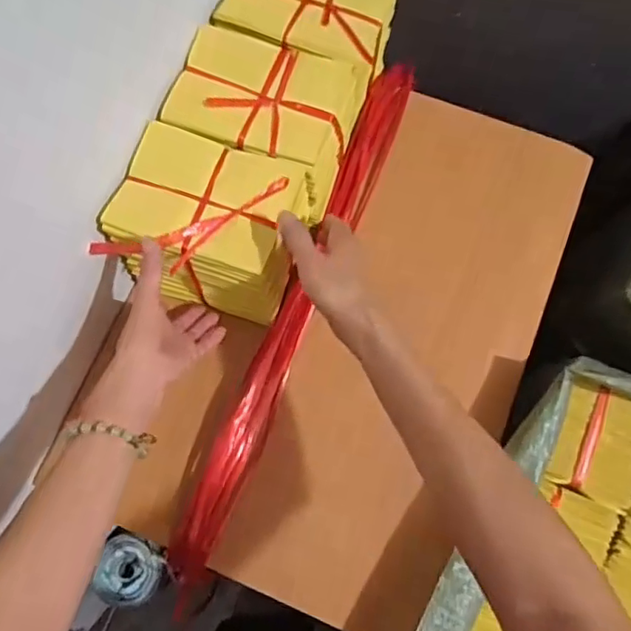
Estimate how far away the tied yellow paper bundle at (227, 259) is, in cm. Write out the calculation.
Edge pixels: (96, 218), (289, 275)
True size ≈ 20.6 cm
Size in the image = √((289 - 96)² + (275 - 218)²) = 201 px
Focal length ≈ 560 px
Distance from the camera = focal length · true size / size in the image = 560 · 20.6 / 201 = 57.4 cm
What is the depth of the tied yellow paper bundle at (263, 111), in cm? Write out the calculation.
Edge pixels: (172, 86), (346, 146)
True size ≈ 19.9 cm
Size in the image = √((346 - 172)² + (146 - 86)²) = 184 px
Distance from the camera = focal length · true size / size in the image = 560 · 19.9 / 184 = 60.6 cm
